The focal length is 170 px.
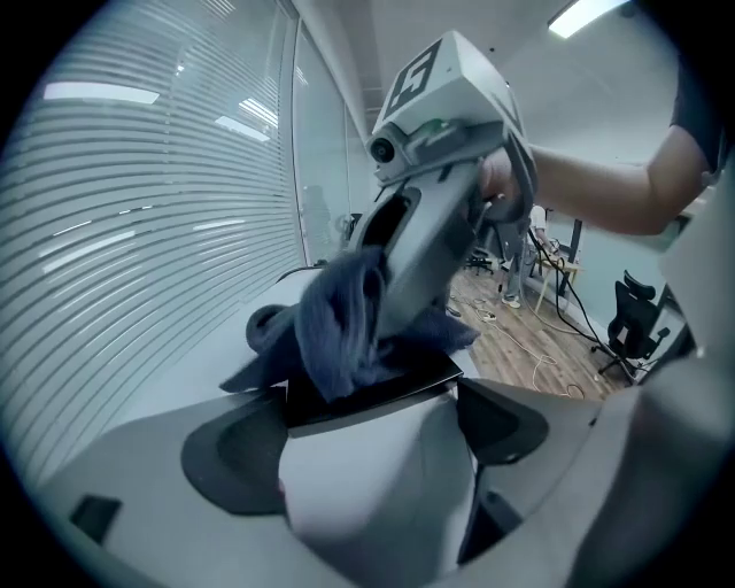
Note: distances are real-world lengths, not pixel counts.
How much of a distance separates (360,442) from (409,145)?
19.3cm

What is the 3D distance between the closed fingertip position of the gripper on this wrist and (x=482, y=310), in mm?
2054

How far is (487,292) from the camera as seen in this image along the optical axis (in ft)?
7.014

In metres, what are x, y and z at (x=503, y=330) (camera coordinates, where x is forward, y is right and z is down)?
(1.397, 1.283, 0.330)

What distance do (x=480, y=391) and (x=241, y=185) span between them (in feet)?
2.120

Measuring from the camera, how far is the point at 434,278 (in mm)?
97

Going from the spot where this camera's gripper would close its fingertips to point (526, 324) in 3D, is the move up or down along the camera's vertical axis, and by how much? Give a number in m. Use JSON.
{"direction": "down", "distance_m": 0.249}

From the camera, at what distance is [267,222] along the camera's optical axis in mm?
527

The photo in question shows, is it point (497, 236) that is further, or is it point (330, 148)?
point (330, 148)

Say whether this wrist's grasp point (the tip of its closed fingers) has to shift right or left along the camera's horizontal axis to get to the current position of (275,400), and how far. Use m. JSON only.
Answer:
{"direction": "left", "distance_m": 0.042}

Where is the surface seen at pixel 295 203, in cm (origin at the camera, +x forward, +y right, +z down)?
(68.1, -32.8, -40.9)

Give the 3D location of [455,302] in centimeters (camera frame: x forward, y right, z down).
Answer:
(192.5, 101.8, 8.2)

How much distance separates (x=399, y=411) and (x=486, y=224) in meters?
0.151

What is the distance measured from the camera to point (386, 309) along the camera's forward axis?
0.303ft

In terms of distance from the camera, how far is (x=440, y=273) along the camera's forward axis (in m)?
0.097

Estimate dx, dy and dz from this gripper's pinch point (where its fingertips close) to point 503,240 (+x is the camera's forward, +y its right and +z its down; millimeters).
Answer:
(13, 107, -101)

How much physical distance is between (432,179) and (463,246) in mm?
49

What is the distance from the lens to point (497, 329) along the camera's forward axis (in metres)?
1.424

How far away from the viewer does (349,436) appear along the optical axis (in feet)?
0.256

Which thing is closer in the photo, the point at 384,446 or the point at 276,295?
the point at 384,446

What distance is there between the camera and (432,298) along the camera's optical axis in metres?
0.101

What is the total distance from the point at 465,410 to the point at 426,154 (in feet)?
0.493

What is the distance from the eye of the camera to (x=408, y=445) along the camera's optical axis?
0.074 meters

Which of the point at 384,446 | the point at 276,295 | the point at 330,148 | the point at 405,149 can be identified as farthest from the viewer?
the point at 330,148

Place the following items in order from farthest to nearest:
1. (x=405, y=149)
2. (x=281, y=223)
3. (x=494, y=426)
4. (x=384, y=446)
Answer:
(x=281, y=223) → (x=405, y=149) → (x=384, y=446) → (x=494, y=426)

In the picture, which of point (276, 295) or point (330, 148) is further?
point (330, 148)

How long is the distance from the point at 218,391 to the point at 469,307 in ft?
6.932
